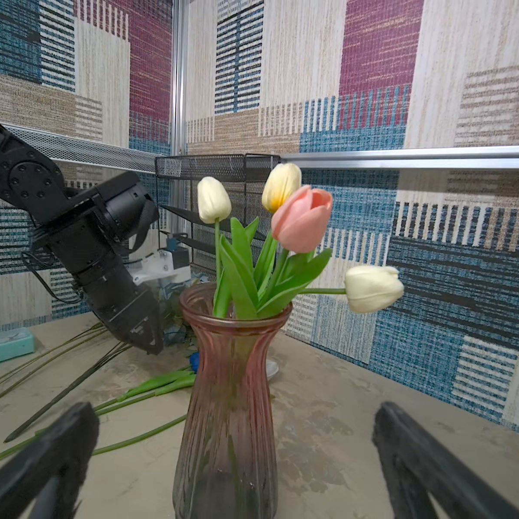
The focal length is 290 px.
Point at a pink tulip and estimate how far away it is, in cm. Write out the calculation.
Pixel: (301, 217)
Edges: (276, 211), (326, 226)
Size in pixels = sqrt((326 - 276)^2 + (226 - 211)^2) = 52 px
Actual size: about 3.2 cm
Depth = focal length * actual size / size in pixels = 290 * 3.2 / 52 = 17.8 cm
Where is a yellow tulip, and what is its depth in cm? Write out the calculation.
Pixel: (284, 181)
Edges: (262, 203), (297, 167)
Size in pixels = sqrt((297 - 262)^2 + (203 - 167)^2) = 50 px
Actual size: about 4.4 cm
Depth = focal length * actual size / size in pixels = 290 * 4.4 / 50 = 25.5 cm
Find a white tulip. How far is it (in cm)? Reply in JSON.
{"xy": [373, 285], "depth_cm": 22.3}
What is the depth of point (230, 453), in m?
0.251
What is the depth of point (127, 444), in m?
0.370
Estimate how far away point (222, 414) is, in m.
0.245
